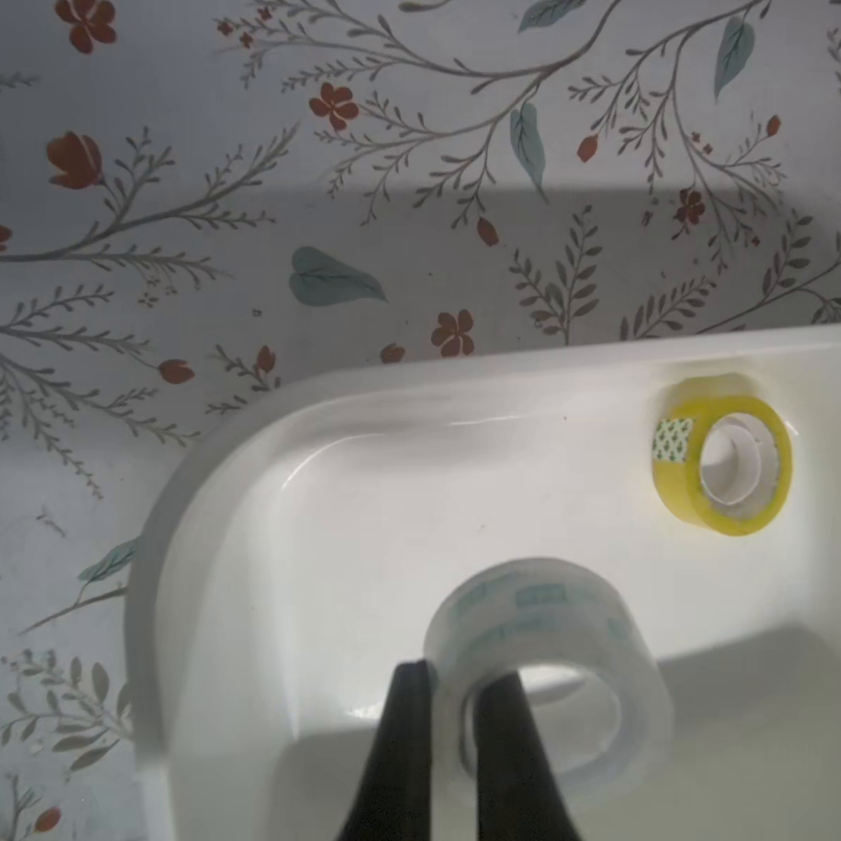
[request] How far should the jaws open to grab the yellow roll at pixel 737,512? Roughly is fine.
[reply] 52 mm
